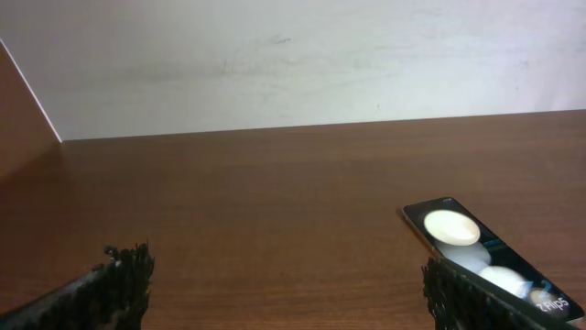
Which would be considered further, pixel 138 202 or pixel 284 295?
pixel 138 202

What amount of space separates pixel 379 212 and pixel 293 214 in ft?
0.35

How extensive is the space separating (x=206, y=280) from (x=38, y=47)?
588mm

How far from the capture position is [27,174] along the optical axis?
0.54m

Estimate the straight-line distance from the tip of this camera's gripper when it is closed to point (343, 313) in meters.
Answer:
0.20

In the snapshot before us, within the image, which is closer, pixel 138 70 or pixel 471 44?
pixel 471 44

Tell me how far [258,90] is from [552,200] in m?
0.49

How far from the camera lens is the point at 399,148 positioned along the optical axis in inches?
19.95

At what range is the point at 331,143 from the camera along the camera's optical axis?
542 millimetres

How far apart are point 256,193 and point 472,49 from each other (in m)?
0.47

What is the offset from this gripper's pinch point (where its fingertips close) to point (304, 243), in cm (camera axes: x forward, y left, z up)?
(23.9, -1.3, -5.4)

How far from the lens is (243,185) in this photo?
17.65 inches

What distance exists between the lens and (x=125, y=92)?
0.60 meters

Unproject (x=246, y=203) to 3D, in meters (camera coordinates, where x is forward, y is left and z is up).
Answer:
(0.407, 0.064, -0.052)

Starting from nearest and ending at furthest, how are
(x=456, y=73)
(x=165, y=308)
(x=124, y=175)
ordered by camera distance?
(x=165, y=308), (x=124, y=175), (x=456, y=73)

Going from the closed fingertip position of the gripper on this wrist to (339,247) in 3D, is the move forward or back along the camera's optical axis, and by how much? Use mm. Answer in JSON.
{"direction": "forward", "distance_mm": 229}

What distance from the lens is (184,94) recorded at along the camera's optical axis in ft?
1.97

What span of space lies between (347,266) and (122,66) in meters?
0.56

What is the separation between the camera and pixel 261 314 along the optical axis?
0.26 metres

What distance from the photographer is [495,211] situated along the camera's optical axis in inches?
13.89

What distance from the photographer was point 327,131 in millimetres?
586

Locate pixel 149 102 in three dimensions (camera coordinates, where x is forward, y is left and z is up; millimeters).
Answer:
(612, 297, 131)

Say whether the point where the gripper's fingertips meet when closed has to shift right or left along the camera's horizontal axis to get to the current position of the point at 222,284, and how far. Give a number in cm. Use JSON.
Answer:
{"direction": "left", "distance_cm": 7.0}

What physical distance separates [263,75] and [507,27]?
0.44m

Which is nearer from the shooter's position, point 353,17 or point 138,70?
point 353,17

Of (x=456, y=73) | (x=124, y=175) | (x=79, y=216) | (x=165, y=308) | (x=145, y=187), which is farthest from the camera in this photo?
(x=456, y=73)

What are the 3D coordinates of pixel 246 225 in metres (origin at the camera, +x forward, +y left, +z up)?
(0.371, 0.058, -0.074)
